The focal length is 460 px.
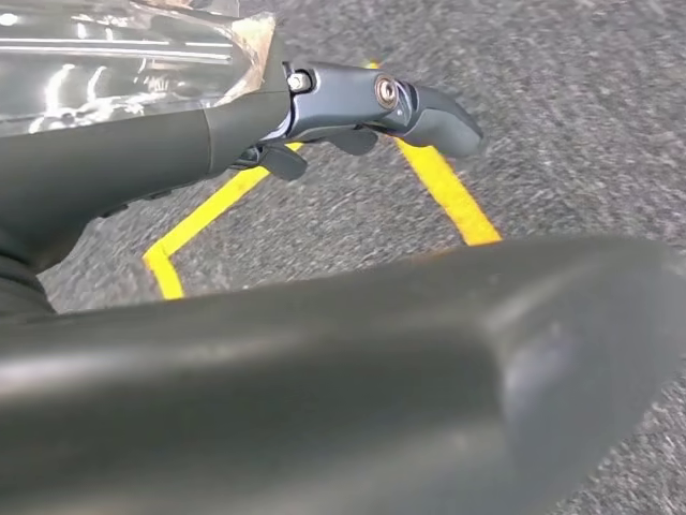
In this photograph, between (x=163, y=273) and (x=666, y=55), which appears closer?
(x=666, y=55)

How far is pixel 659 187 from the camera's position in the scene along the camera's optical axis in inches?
18.59

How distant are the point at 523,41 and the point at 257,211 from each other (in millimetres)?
419

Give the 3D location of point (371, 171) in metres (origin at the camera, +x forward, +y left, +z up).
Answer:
(0.617, -0.039, 0.115)

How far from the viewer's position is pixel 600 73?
20.36 inches

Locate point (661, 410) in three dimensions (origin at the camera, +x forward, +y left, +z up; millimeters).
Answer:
(438, -316, -151)

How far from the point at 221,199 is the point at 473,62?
40.8 centimetres

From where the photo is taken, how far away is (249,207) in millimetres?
689

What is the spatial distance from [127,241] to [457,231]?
544mm

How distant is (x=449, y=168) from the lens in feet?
1.882

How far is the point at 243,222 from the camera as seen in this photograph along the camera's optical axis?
687 mm

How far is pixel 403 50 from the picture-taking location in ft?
2.065

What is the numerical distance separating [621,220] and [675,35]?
217mm

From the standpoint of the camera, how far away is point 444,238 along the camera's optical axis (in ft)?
1.839

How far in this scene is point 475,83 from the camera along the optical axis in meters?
0.578

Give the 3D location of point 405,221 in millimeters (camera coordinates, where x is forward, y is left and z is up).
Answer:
(584, -80, 45)

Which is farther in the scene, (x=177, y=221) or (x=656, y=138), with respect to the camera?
(x=177, y=221)

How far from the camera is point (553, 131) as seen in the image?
0.528 meters

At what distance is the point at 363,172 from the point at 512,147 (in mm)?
192

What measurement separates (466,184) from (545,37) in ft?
0.667
